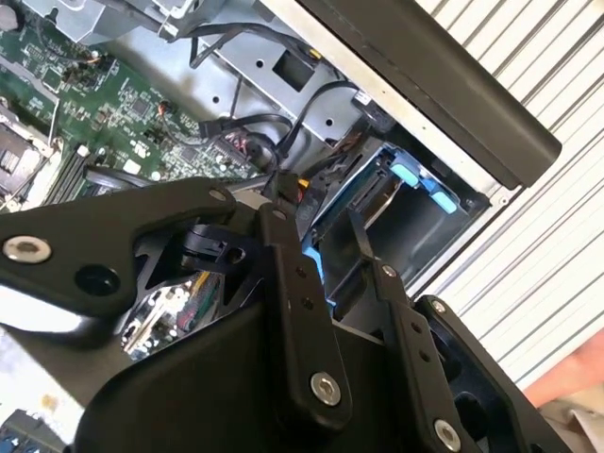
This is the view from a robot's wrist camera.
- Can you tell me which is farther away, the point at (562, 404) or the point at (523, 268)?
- The point at (562, 404).
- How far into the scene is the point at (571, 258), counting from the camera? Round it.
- ~15 inches.
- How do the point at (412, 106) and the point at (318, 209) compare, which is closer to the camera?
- The point at (412, 106).
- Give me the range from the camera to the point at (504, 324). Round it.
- ~16 inches.
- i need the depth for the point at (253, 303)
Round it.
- ~3 inches.
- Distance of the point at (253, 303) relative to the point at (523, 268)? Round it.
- ~16 inches.
